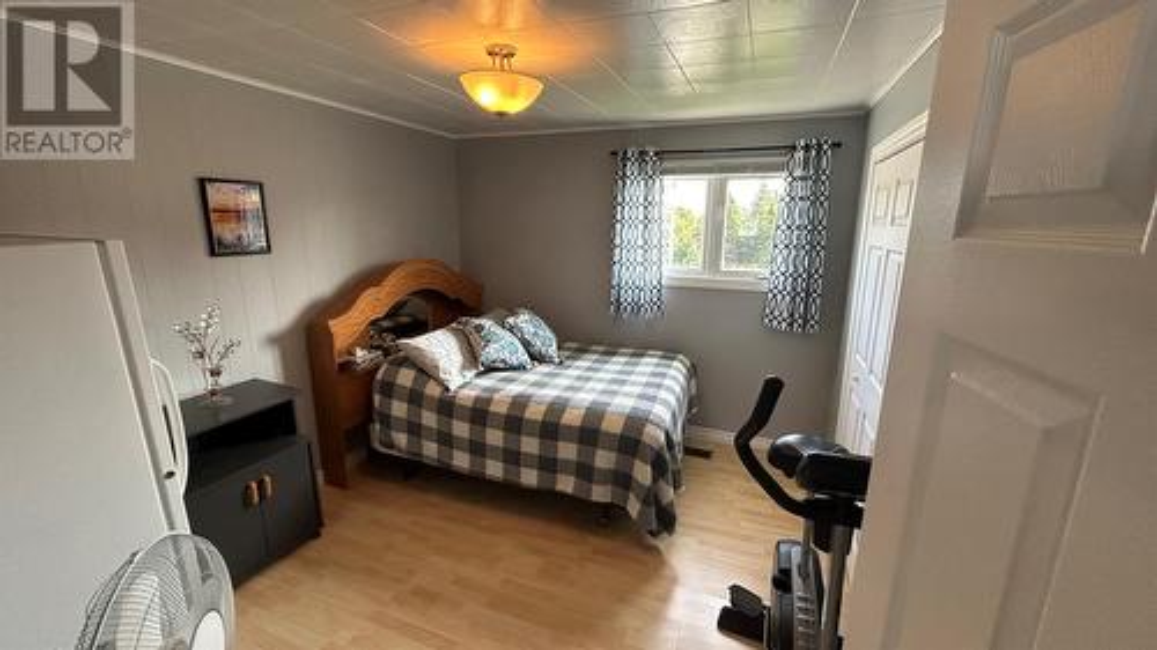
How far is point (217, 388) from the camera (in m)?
2.28
